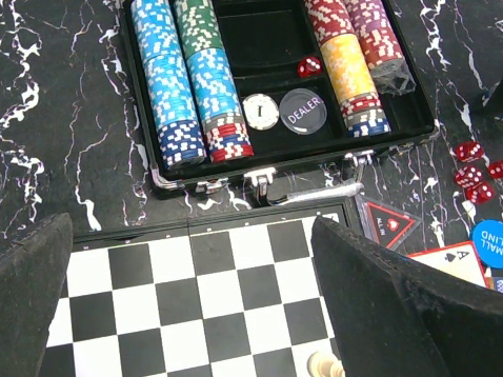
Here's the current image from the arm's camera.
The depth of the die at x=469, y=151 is 0.435 m.
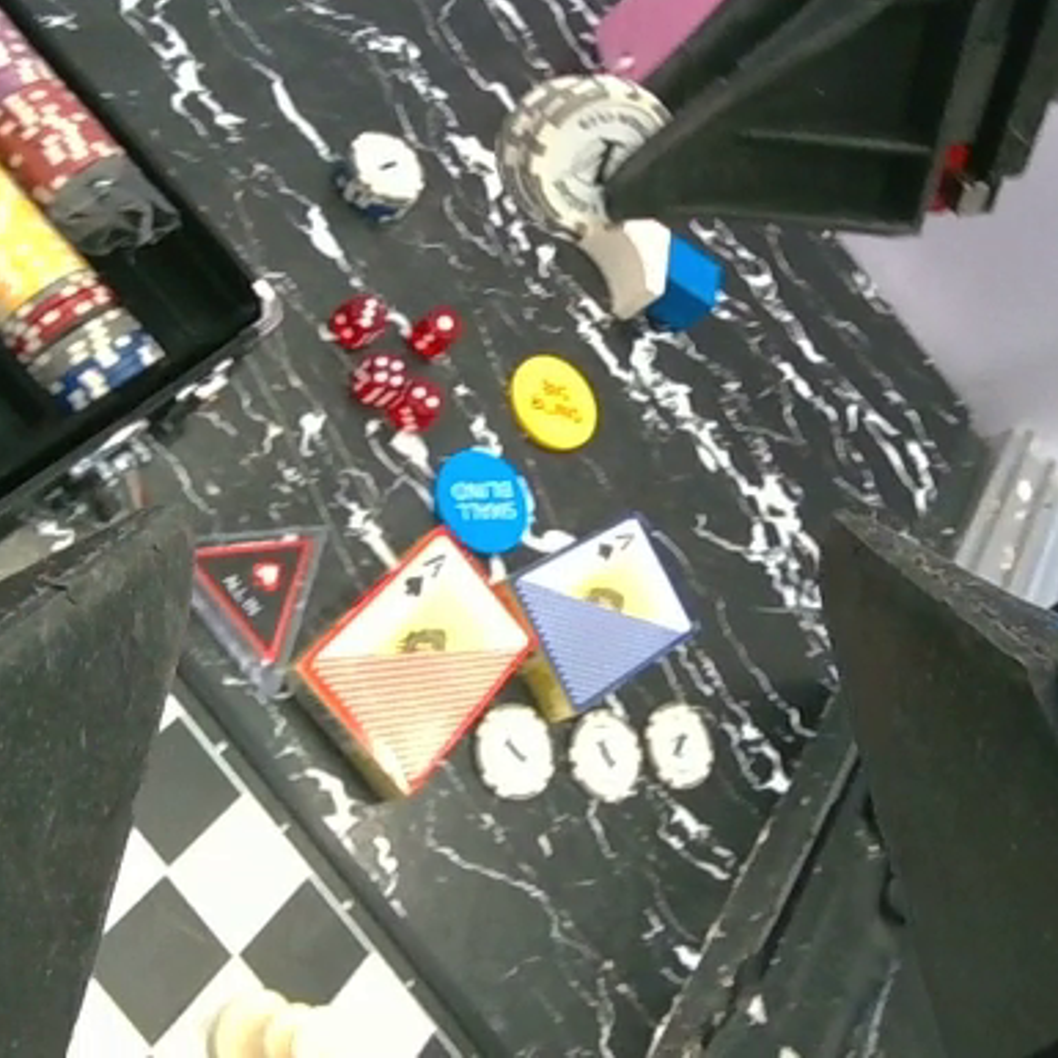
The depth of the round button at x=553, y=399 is 0.548 m.
